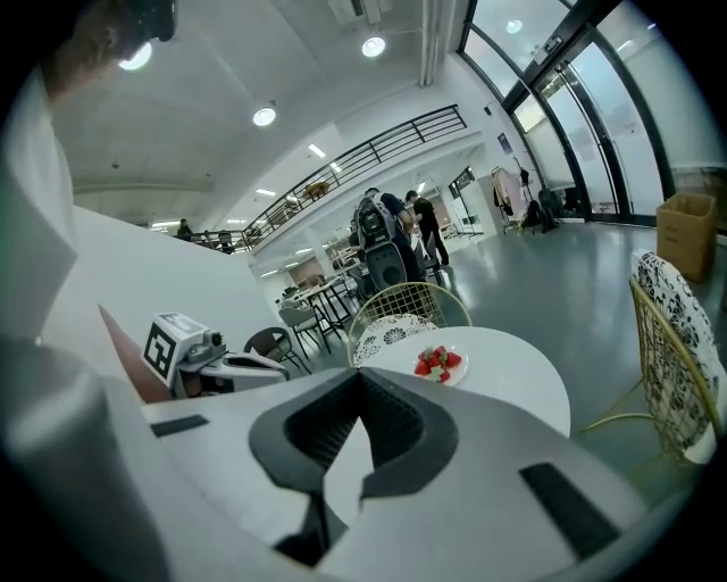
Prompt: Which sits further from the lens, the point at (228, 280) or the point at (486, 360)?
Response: point at (228, 280)

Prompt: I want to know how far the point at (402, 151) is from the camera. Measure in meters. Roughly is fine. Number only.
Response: 3.5

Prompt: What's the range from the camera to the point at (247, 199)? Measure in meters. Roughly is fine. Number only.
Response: 4.5

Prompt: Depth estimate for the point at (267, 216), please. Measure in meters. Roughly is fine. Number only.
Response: 4.8

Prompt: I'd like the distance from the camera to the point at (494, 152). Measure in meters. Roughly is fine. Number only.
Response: 2.7

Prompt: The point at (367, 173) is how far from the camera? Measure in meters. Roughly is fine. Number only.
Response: 3.8

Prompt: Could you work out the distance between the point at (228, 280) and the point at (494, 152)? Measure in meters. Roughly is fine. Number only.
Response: 6.3

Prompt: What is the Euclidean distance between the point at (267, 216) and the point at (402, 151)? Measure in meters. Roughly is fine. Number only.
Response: 4.4

